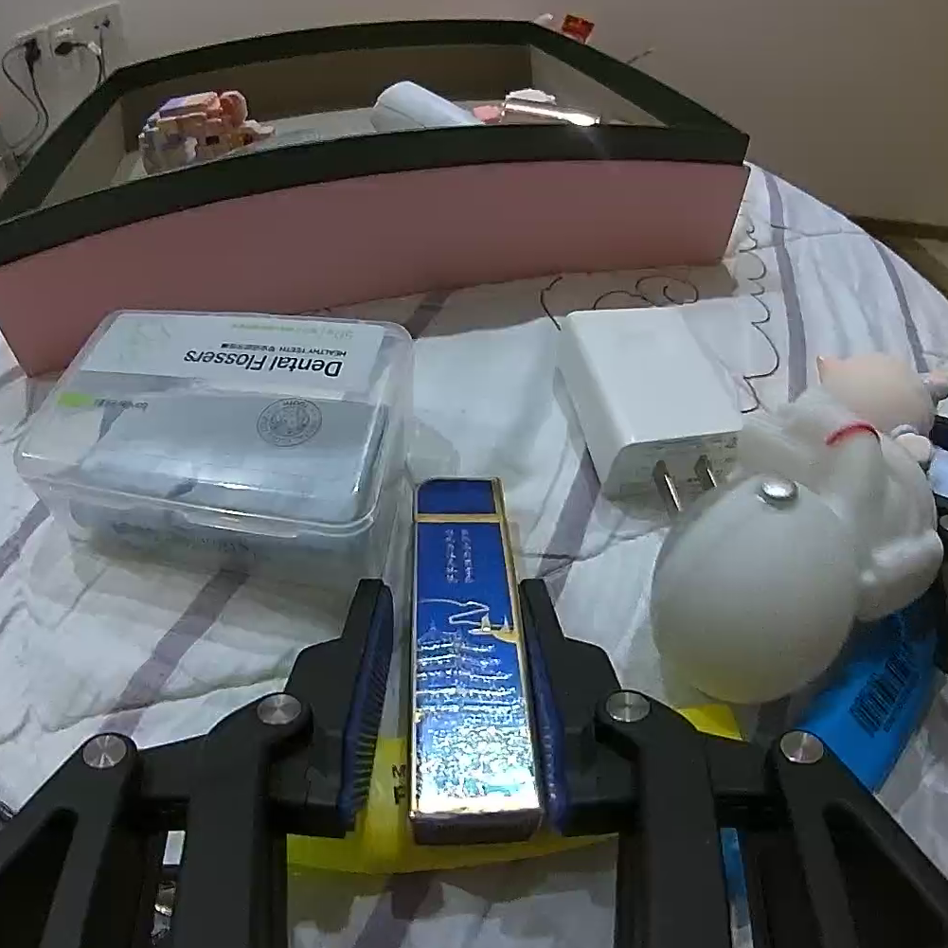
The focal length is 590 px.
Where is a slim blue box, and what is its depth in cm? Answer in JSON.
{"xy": [477, 787], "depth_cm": 7.7}
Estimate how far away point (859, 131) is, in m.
1.47
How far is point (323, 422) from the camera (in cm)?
11.8
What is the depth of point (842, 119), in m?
1.43
